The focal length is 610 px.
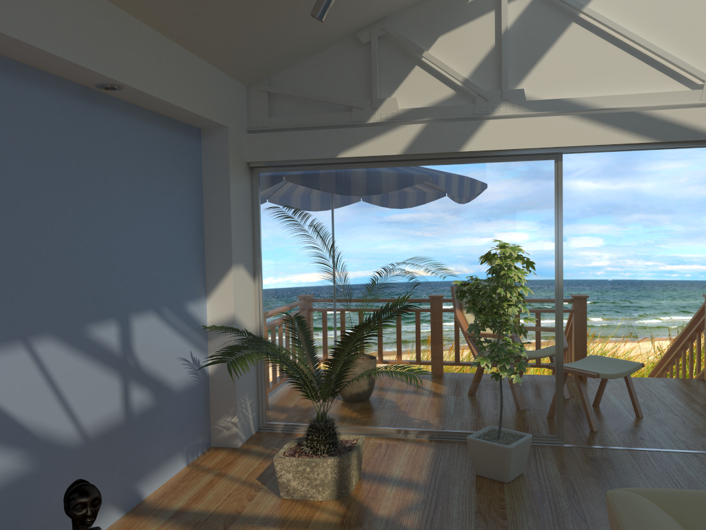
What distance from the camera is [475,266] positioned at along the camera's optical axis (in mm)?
4256

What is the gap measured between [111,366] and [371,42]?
107 inches

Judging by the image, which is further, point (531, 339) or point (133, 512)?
point (531, 339)

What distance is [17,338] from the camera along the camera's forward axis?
251 centimetres

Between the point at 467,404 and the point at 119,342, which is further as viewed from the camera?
the point at 467,404

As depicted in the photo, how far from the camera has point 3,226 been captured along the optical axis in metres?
2.44

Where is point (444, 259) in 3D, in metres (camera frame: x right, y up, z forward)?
(0.64, 0.04, 4.30)

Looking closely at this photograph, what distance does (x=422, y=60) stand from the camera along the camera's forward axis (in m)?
4.24

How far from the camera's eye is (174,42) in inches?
135

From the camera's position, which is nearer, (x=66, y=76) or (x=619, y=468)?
(x=66, y=76)

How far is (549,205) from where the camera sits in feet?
13.6

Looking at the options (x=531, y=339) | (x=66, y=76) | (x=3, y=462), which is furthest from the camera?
(x=531, y=339)

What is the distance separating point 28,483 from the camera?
8.41ft

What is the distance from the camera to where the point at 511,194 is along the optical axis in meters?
4.18

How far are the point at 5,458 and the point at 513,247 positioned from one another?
8.50 ft

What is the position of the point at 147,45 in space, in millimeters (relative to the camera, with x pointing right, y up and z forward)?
(-1054, 1125, 3142)

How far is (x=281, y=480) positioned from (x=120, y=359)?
1090mm

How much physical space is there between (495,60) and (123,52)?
2416 millimetres

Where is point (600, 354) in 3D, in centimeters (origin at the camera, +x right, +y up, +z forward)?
(419, -151, 1033)

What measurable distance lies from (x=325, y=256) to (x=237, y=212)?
71 centimetres

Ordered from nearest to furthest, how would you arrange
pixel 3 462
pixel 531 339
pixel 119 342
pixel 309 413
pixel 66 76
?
pixel 3 462 → pixel 66 76 → pixel 119 342 → pixel 531 339 → pixel 309 413

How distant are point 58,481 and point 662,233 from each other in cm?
972

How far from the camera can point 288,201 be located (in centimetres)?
451
